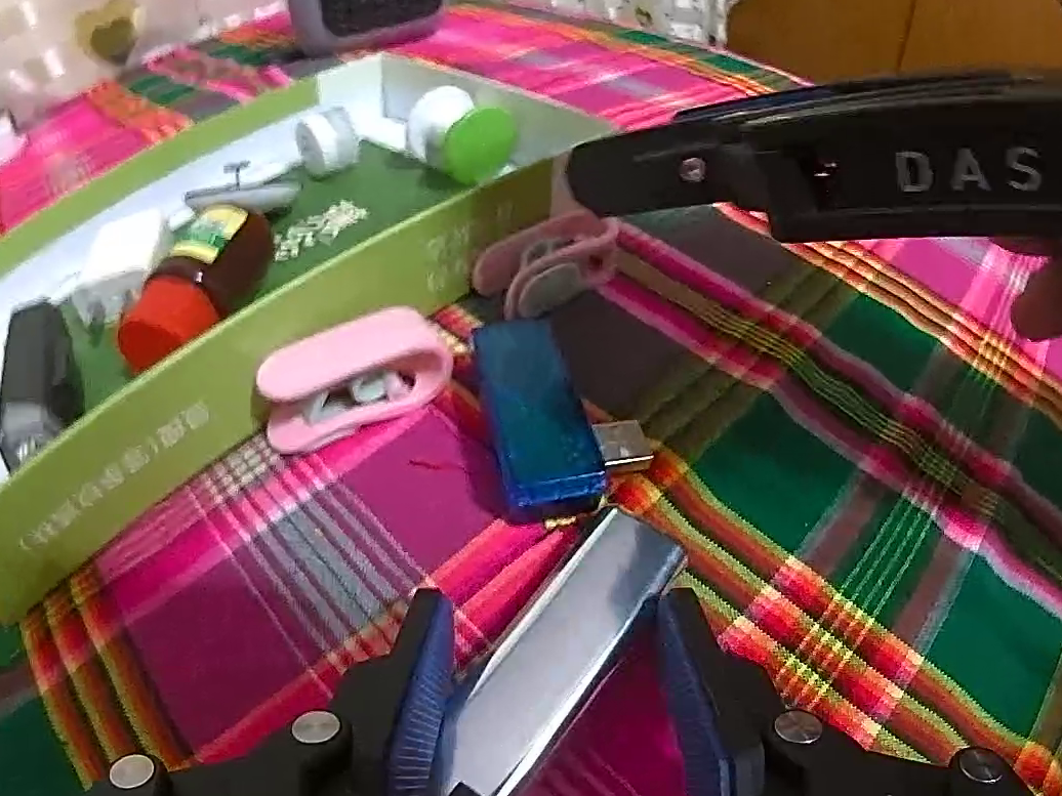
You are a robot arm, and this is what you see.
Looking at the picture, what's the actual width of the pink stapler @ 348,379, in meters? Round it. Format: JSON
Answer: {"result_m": 0.03}
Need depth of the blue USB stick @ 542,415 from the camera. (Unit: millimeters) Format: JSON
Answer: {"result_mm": 142}
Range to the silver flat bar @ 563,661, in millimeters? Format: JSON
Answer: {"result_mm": 110}
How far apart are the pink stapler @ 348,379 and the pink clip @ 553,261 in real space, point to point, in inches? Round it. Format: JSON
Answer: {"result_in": 3}
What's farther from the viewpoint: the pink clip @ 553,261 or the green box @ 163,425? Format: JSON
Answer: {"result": "pink clip"}
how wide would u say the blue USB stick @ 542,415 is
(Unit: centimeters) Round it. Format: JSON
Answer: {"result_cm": 2}
